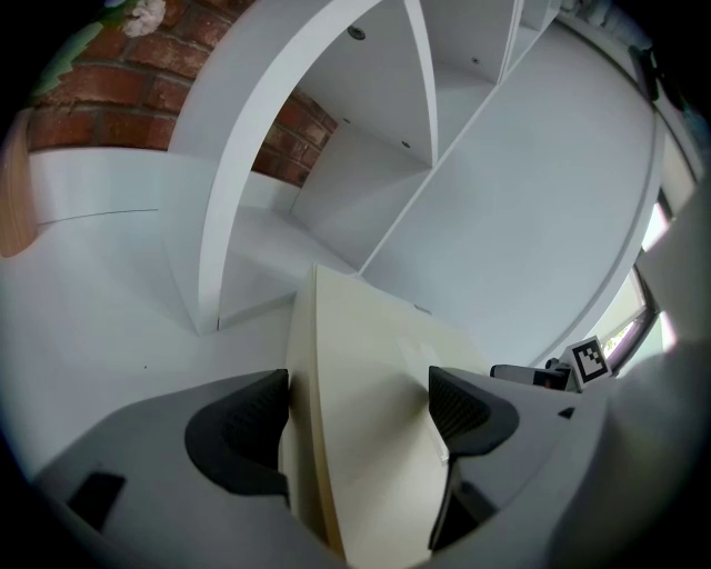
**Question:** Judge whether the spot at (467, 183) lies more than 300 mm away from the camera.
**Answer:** Yes.

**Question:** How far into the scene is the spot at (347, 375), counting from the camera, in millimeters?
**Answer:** 73 mm.

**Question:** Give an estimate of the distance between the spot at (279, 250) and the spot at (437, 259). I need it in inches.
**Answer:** 21.3 in.

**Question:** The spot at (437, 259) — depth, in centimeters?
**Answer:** 58.0 cm.

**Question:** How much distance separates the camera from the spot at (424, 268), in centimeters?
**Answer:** 60.6 cm.

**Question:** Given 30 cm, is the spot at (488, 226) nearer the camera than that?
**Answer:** No.

